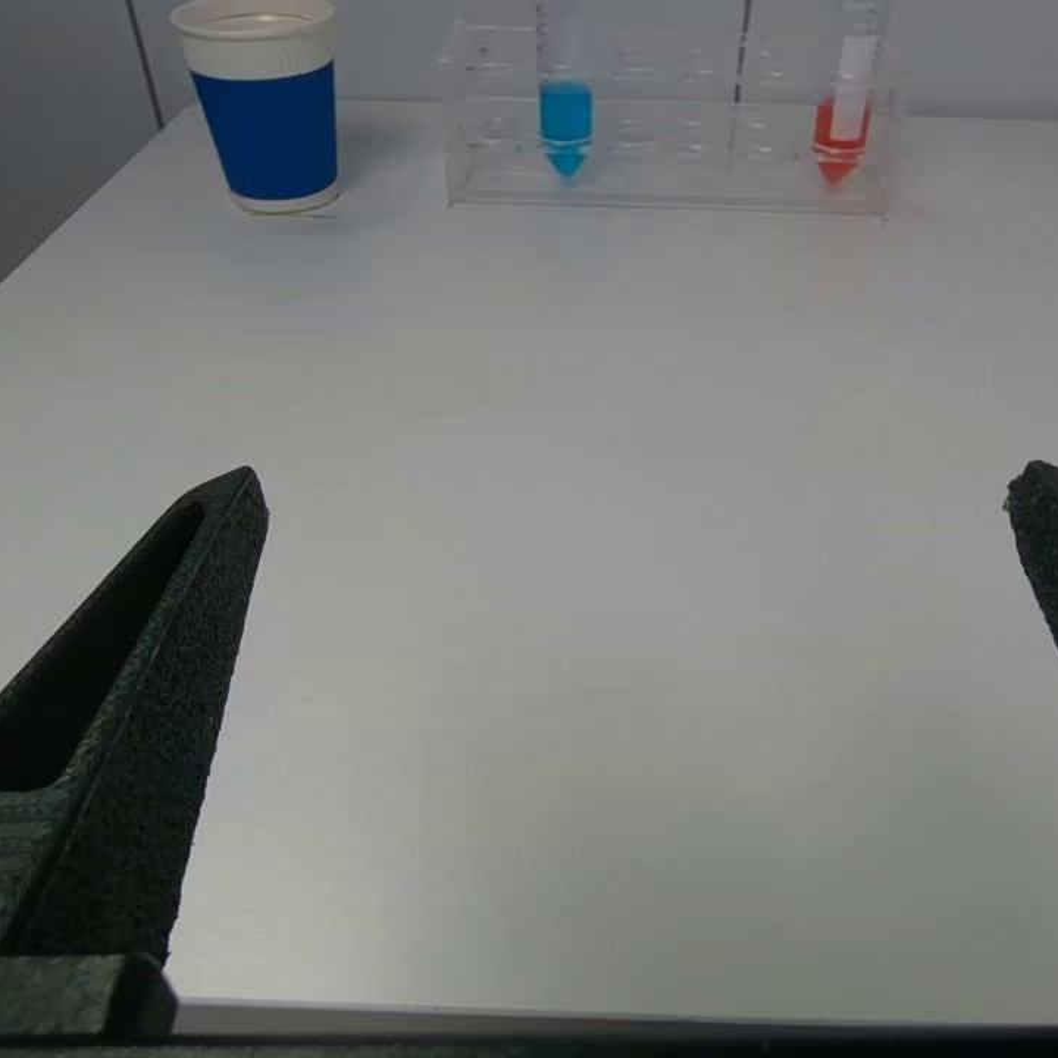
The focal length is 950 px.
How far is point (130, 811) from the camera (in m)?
0.080
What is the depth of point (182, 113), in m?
0.631
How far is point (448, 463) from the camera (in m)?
0.347
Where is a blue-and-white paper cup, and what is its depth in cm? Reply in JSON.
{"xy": [272, 56], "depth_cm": 44.5}
